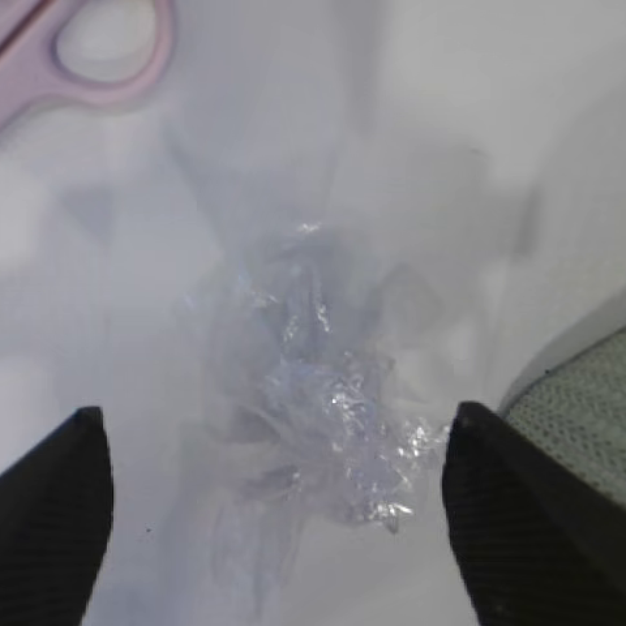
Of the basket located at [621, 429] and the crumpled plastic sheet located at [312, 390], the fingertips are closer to the crumpled plastic sheet.
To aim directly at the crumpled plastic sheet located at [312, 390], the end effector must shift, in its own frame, down.
